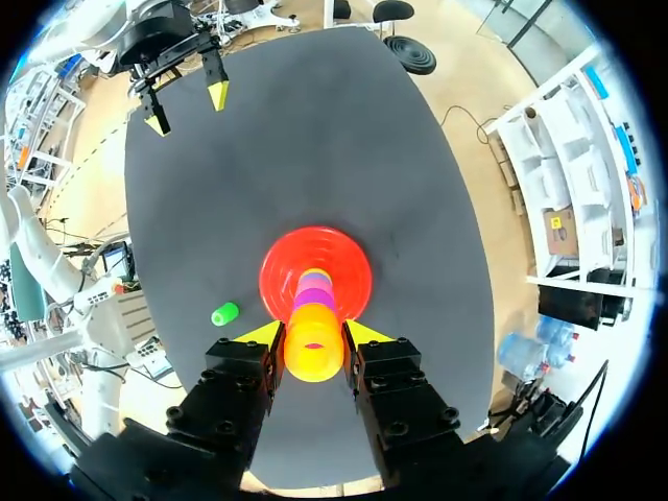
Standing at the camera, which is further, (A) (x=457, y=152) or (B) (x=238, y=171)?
(A) (x=457, y=152)

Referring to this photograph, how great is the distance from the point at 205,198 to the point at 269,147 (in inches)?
5.67

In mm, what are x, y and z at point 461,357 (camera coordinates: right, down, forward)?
(279, 226, 331)

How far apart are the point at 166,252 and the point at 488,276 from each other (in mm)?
618

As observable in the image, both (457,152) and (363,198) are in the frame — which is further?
(457,152)

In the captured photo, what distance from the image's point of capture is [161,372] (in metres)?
0.682

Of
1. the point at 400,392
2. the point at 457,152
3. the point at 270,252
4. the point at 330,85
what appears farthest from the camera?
the point at 457,152

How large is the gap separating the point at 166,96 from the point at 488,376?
102.2cm

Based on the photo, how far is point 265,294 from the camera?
31.9 centimetres

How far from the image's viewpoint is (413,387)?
0.199 ft

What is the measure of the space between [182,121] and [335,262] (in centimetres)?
43.1

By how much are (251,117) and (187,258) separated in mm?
282

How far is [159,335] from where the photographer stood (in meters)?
0.342

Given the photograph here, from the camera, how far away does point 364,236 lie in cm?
33.9

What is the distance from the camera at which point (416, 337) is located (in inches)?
13.18

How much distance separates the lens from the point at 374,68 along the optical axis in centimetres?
33.9

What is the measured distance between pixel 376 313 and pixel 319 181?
0.757 ft

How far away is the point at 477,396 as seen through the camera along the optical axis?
0.326 metres

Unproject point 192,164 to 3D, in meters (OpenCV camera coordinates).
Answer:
(-0.244, -0.150, 0.346)

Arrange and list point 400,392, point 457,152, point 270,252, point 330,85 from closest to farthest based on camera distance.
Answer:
point 400,392 < point 270,252 < point 330,85 < point 457,152

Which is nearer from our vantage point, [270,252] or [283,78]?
[270,252]

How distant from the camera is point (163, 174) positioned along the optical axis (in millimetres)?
347

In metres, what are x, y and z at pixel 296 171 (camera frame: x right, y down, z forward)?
(-0.040, -0.117, 0.343)
